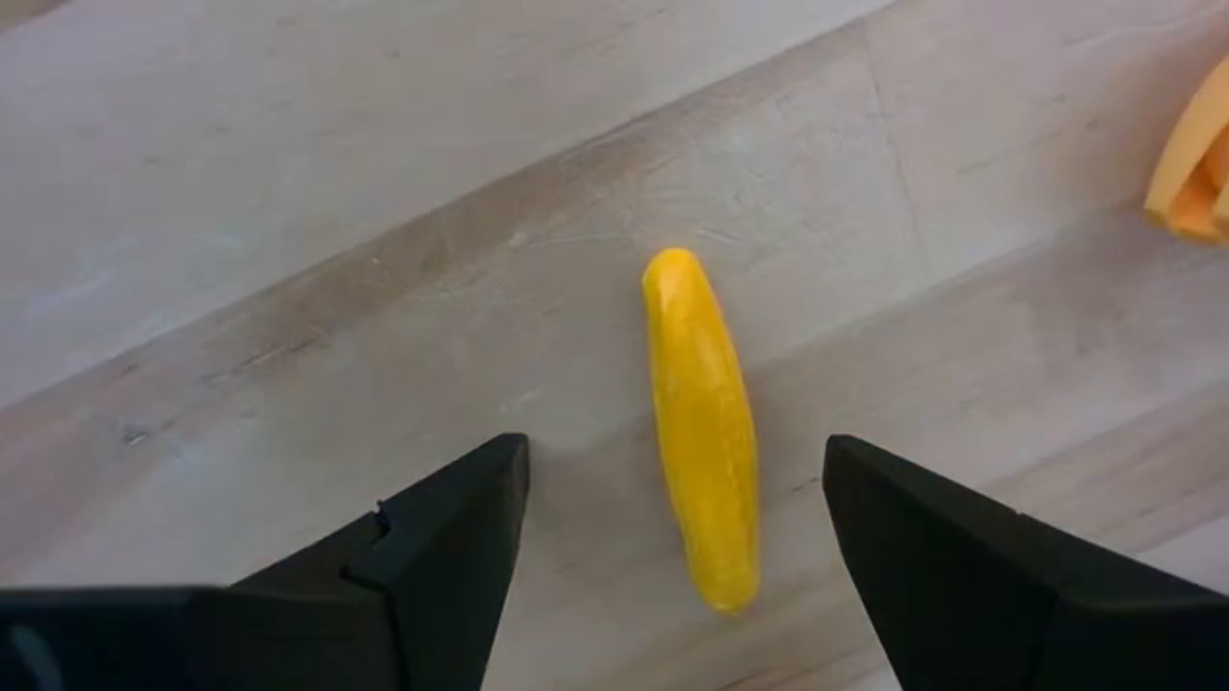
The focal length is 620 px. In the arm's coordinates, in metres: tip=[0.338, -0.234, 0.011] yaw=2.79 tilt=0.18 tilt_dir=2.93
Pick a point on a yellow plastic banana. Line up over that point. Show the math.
Yellow plastic banana: pixel (705, 430)
Going straight down, the gripper lands at: (677, 459)
Gap right in the picture ≈ 0.004 m
Gap up in the picture ≈ 0.008 m
Picture right, in the arm's axes = (cos(yaw), sin(yaw)) = (cos(2.79), sin(2.79)) = (-0.939, 0.344)
Picture up, in the arm's axes = (-sin(yaw), cos(yaw)) = (-0.344, -0.939)
Move = gap right × picture right + gap up × picture up = 0.004 × (-0.939, 0.344) + 0.008 × (-0.344, -0.939) = (-0.007, -0.006) m
New position = tip + move = (0.338, -0.234) + (-0.007, -0.006) = (0.331, -0.240) m
Distance to move = √((-0.007)² + (-0.006)²) = 0.009 m
Lined up to begin with (within 0.02 m)? 0.009 < 0.02, so yes
